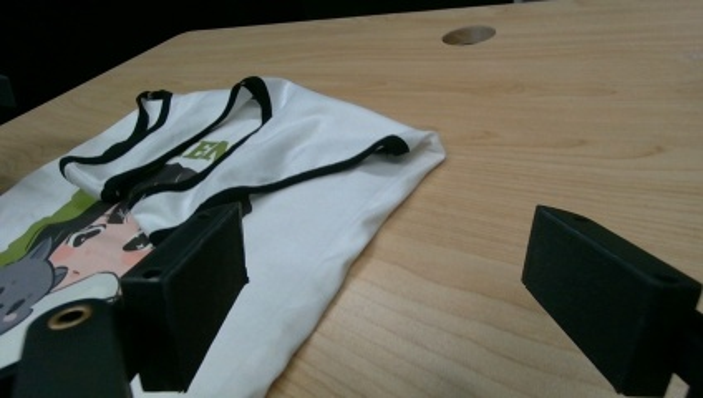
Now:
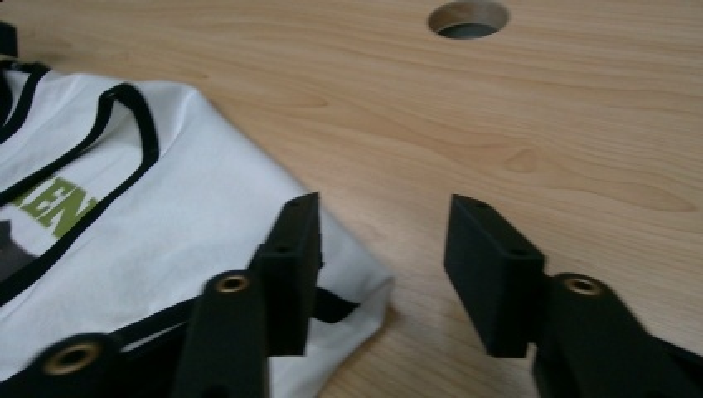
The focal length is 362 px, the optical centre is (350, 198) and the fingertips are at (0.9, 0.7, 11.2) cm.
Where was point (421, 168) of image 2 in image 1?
[454, 100]
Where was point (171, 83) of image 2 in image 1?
[276, 78]
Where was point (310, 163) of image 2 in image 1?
[383, 108]
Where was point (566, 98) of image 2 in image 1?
[538, 61]
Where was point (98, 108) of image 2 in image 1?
[230, 94]
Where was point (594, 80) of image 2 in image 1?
[554, 51]
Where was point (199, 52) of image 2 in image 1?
[281, 72]
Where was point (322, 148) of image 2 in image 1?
[388, 101]
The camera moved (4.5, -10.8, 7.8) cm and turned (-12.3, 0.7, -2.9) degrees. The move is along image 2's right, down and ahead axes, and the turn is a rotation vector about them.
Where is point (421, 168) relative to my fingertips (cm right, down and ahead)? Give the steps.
In image 1: (454, 100)
Lens distortion: small
Without the rotation = (454, 100) rotated by (12.3, -0.7, 2.9) degrees = (465, 17)
Disparity in y = 17 - 168 = -151 px
Pixels from centre = 17 - 198 = -181 px
Depth = (focal length * move down - pixels from centre * move ahead) / disparity = (362 * (-10.8) - (-181) * 7.8) / (-151) = (-3909.6 - (-1411.8)) / (-151) = -2497.8 / (-151) = 16.5 cm
Right of the camera = (x - centre x) * depth / focal length = (421 - 350) * 16.5 / 362 = 3.2 cm
Down from the camera = (y - centre y) * depth / focal length = (168 - 198) * 16.5 / 362 = -1.4 cm
Offset = (right, down, depth) - fingertips = (3.2, -1.4, 16.5) - (0.9, 0.7, 11.2) = (2.3, -2.1, 5.3) cm
Between the fingers? no
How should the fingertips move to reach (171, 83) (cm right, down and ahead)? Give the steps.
In image 1: (276, 78)
Lens distortion: small
Without the rotation = (276, 78) rotated by (12.3, -0.7, 2.9) degrees = (272, -21)
Disparity in y = -21 - 83 = -104 px
Pixels from centre = -21 - 198 = -219 px
Depth = (focal length * move down - pixels from centre * move ahead) / disparity = (362 * (-10.8) - (-219) * 7.8) / (-104) = (-3909.6 - (-1708.2)) / (-104) = -2201.4 / (-104) = 21.2 cm
Right of the camera = (x - centre x) * depth / focal length = (171 - 350) * 21.2 / 362 = -10.5 cm
Down from the camera = (y - centre y) * depth / focal length = (83 - 198) * 21.2 / 362 = -6.7 cm
Offset = (right, down, depth) - fingertips = (-10.5, -6.7, 21.2) - (0.9, 0.7, 11.2) = (-11.4, -7.4, 10.0) cm
Between the fingers? no
